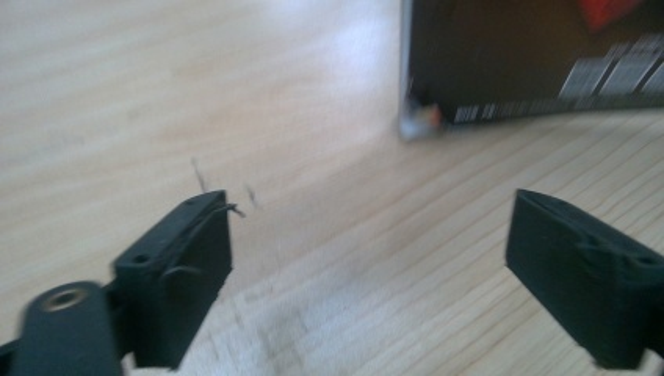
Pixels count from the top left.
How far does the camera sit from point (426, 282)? Relative to the camera, point (426, 282) sits at a depth of 0.15 m.
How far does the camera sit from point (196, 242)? Relative to the camera, point (196, 242) sits at a depth of 0.08 m.
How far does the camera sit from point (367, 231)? Relative to the camera, point (367, 231) sits at a depth of 0.17 m.
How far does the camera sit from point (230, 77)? Relative to the camera, point (230, 77) sits at a depth of 0.23 m.
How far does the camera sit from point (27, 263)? Relative to the camera, point (27, 263) sits at a depth of 0.16 m.
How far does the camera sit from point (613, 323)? Relative to the camera, point (613, 323) sits at a depth of 0.06 m.
